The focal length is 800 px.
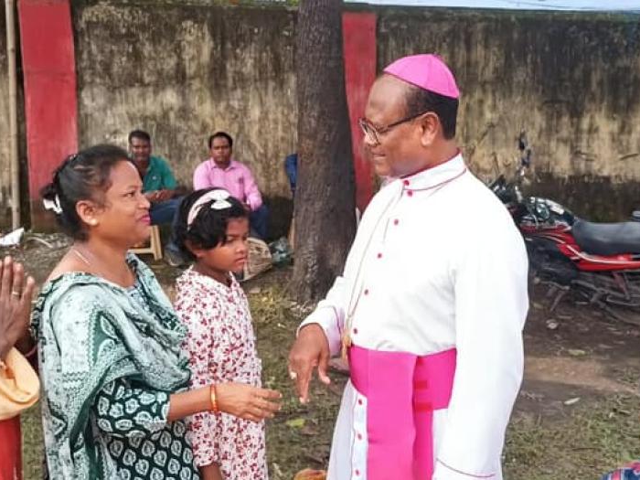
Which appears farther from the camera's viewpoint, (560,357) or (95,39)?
(95,39)

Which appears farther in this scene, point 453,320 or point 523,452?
point 523,452

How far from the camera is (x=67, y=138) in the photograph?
306 inches

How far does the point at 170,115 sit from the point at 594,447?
17.3ft

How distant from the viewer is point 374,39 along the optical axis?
8.03 metres

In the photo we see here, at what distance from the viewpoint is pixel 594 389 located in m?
4.98

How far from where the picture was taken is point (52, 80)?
7.65m

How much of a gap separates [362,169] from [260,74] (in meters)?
1.41

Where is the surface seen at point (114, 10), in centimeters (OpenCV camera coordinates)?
(-199, -223, 772)

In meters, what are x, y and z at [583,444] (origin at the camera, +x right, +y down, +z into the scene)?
(1.38, 1.07, 4.23)

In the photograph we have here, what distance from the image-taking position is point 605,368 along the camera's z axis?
534 cm

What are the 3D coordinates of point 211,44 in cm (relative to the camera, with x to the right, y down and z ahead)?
(-107, -194, 789)

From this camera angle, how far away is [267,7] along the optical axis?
7.92 metres

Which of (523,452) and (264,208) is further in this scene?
(264,208)

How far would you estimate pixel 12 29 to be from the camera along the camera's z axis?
7.46 meters

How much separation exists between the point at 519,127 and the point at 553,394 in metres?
4.21

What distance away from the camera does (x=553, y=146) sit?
8.57m

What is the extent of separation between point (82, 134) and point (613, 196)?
5615 millimetres

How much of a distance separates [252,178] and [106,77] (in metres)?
1.79

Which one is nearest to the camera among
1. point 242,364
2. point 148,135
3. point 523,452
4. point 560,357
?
point 242,364

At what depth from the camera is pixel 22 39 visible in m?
7.52

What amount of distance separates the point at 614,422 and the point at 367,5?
4982 millimetres

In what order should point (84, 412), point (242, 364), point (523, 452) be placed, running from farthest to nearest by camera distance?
point (523, 452), point (242, 364), point (84, 412)
